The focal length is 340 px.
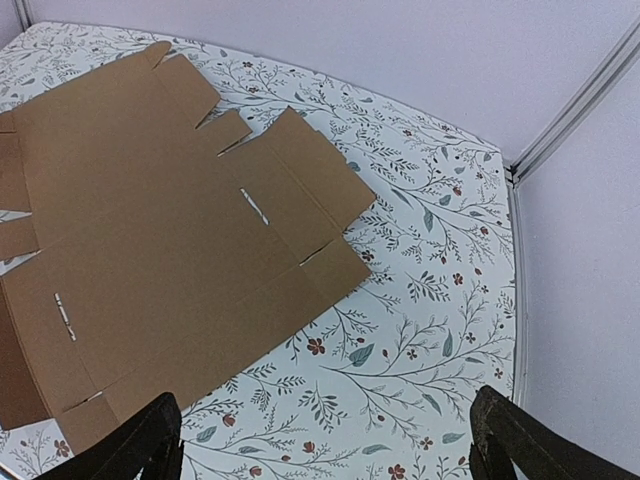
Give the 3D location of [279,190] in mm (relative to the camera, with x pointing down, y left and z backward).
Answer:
(-59, 52, -416)

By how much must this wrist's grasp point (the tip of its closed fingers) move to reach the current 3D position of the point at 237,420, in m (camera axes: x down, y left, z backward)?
(0.120, 0.081, -0.193)

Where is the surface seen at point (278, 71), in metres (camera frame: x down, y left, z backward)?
(-0.288, 0.074, -0.539)

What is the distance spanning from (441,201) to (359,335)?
24.1 cm

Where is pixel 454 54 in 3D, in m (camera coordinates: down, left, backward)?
(-0.295, -0.213, -0.465)

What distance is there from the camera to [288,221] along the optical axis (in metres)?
0.400

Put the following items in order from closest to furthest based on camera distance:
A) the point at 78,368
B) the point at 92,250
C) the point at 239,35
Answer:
the point at 78,368 < the point at 92,250 < the point at 239,35

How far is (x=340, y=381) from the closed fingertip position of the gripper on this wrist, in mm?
253

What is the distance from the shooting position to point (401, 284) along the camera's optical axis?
397mm

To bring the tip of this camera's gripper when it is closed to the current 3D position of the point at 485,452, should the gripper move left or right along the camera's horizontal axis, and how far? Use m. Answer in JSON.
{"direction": "right", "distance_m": 0.049}

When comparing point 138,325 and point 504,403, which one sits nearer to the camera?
point 504,403

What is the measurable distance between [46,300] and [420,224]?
0.471 metres

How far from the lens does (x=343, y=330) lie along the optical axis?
13.97 inches

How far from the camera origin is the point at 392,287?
1.287 feet

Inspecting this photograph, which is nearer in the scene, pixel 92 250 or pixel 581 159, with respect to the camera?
pixel 92 250

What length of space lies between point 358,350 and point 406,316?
73 millimetres

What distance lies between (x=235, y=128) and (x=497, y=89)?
433mm

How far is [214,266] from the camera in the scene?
0.355m

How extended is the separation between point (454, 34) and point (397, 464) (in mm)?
583

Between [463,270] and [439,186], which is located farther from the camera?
[439,186]

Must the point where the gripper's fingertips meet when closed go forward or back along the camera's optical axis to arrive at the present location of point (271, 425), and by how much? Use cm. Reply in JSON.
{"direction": "forward", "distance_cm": 19.8}

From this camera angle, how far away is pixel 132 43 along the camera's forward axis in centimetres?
51.0

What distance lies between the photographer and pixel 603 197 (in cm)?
36.6

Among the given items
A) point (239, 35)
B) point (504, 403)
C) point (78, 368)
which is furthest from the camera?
point (239, 35)

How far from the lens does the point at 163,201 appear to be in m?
0.376

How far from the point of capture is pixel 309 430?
0.972 ft

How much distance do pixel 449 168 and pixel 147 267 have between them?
0.458 metres
